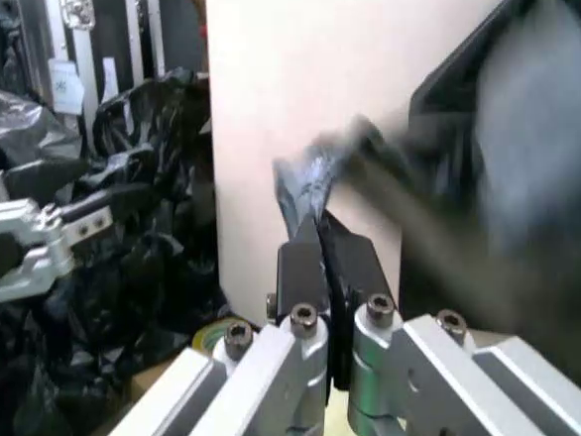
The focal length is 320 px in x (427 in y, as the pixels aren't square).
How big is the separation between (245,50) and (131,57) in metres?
0.53

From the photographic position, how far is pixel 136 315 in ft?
2.19

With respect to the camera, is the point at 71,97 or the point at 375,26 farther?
the point at 71,97

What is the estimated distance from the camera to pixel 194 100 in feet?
2.67

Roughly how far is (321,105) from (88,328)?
552mm

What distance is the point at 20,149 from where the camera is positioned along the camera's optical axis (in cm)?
55.8

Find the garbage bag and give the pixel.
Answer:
[312,180]

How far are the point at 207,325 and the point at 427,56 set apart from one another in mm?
601

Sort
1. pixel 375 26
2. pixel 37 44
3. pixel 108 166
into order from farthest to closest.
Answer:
pixel 37 44 > pixel 108 166 > pixel 375 26

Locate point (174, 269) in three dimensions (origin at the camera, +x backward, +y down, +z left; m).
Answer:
(-0.710, 0.085, 0.260)

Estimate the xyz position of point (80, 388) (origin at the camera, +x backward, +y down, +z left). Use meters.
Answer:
(-0.481, 0.197, 0.322)

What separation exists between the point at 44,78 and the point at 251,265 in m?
0.69

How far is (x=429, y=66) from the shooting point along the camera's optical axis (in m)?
0.46

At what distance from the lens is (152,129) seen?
0.76 metres

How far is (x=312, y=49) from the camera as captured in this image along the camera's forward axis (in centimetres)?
55.6

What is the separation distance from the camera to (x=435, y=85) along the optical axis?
40.1cm

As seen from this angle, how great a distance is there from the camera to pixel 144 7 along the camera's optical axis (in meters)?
1.15

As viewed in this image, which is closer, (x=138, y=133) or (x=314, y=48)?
(x=314, y=48)
